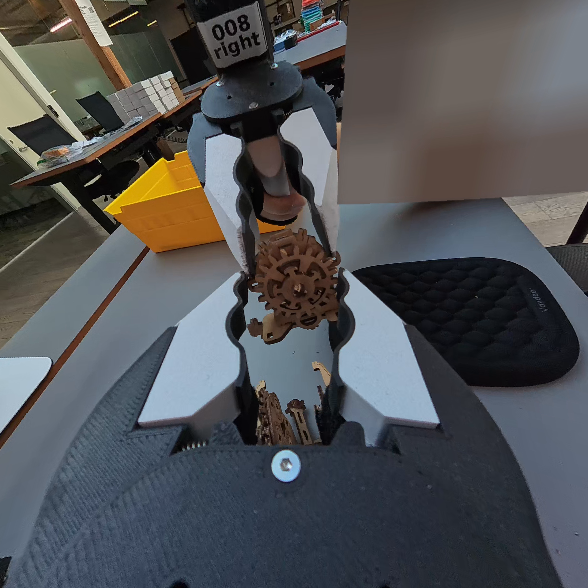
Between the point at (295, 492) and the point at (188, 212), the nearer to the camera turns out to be the point at (295, 492).
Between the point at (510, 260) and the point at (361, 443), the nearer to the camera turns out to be the point at (361, 443).
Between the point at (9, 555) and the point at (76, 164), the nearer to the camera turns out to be the point at (9, 555).
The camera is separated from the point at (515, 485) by 5.0cm.
